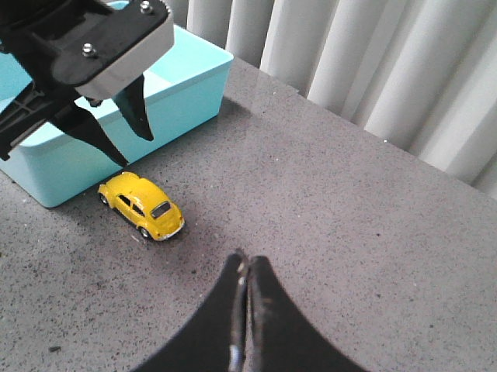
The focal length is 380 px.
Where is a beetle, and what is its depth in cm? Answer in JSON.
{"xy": [141, 204], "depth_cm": 40.8}
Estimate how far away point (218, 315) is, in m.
0.078
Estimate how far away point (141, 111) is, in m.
0.337
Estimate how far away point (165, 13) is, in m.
0.218
